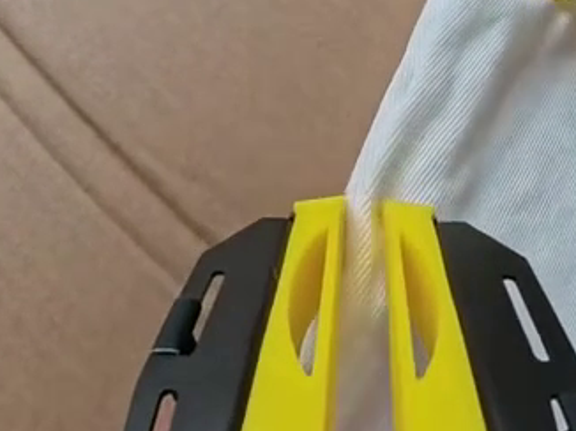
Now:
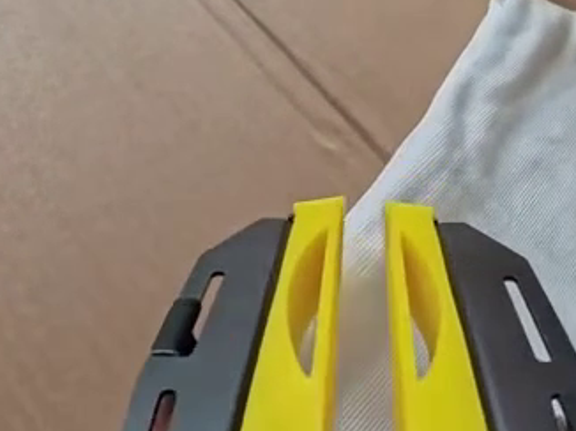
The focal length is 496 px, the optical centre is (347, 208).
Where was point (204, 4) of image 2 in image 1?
[11, 75]
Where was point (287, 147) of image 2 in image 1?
[136, 287]
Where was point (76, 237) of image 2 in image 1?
out of view
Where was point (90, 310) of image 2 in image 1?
out of view
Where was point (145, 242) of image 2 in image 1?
out of view
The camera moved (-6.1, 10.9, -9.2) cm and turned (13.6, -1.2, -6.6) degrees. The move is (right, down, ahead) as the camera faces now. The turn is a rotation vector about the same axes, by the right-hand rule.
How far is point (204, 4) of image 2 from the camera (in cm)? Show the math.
Same point in image 1: (11, 75)
Lens distortion: too large to triangulate
Depth by eye ≈ 32.2 cm
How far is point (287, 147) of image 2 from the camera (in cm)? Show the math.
Same point in image 1: (136, 287)
Lens distortion: too large to triangulate
Depth by eye ≈ 29.0 cm
